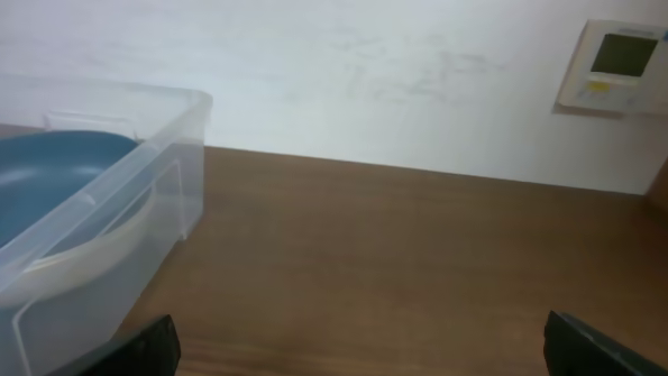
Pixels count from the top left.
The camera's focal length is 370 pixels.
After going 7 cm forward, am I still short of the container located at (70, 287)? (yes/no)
yes
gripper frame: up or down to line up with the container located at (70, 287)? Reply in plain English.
For pointing at the container located at (70, 287), the required vertical shift in the tool frame is down.
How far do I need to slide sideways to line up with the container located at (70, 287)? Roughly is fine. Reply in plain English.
The side offset from the fingertips to the container located at (70, 287) works out to 16 cm left.
